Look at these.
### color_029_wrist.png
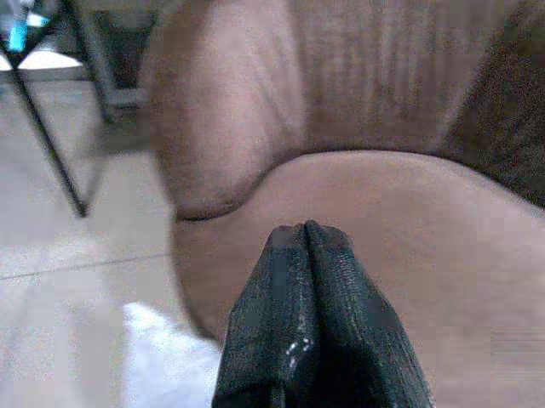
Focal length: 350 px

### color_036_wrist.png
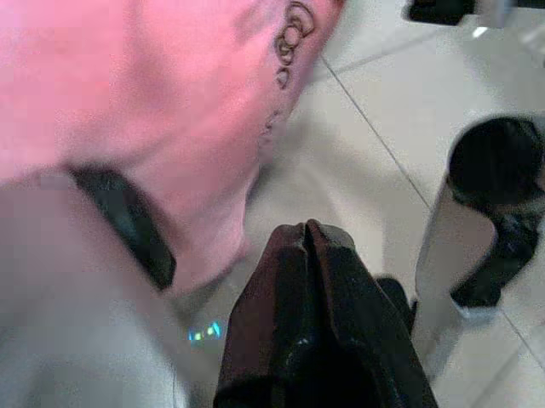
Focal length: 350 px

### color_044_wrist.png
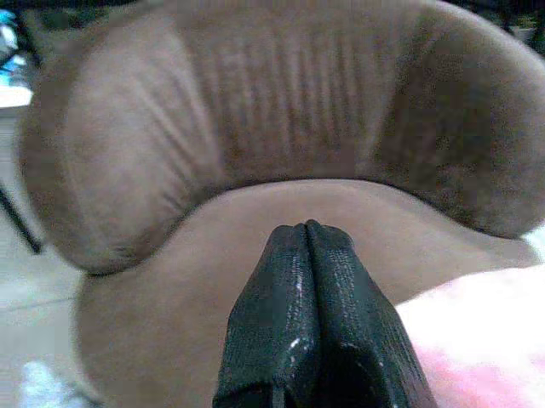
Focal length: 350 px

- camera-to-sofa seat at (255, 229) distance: 62 centimeters
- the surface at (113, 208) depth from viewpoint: 52 centimeters
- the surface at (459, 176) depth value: 62 centimeters
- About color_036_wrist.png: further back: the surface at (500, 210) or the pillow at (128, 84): the surface at (500, 210)
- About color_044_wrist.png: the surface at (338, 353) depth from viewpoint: 6 centimeters
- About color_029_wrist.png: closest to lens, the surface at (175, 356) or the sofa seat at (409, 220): the surface at (175, 356)
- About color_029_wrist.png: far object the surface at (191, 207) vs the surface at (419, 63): the surface at (419, 63)
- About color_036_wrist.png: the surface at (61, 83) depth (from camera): 14 centimeters
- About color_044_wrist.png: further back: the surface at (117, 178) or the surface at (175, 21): the surface at (175, 21)
